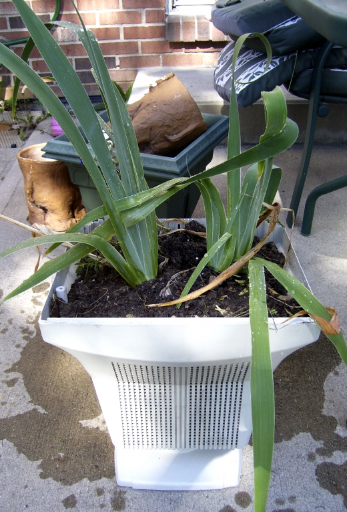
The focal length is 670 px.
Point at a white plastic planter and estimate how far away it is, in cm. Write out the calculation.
Pixel: (175, 388)
Edges: (45, 339), (315, 339)
Span in pixels = 315 − 45 = 270 px
Physical span ≈ 39.9 cm
Depth = focal length × physical span / span in pixels = 670 × 39.9 / 270 = 99.0 cm
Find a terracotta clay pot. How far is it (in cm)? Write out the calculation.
Pixel: (49, 190)
Edges: (27, 148), (69, 228)
Span in pixels = √((69 − 27)² + (228 − 148)²) = 90 px
Physical span ≈ 21.9 cm
Depth = focal length × physical span / span in pixels = 670 × 21.9 / 90 = 163.0 cm
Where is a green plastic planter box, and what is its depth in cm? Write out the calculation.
Pixel: (151, 168)
Edges: (46, 157), (210, 161)
Span in pixels = √((210 − 46)² + (161 − 157)²) = 164 px
Physical span ≈ 35.1 cm
Depth = focal length × physical span / span in pixels = 670 × 35.1 / 164 = 143.4 cm
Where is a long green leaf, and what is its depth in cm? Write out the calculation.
Pixel: (123, 151)
Edges: (77, 11), (155, 273)
Span in pixels = √((155 − 77)² + (273 − 11)²) = 273 px
Physical span ≈ 39.1 cm
Depth = focal length × physical span / span in pixels = 670 × 39.1 / 273 = 96.0 cm
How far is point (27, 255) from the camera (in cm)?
159.8
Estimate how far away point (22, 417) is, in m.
1.200
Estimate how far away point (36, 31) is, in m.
0.827
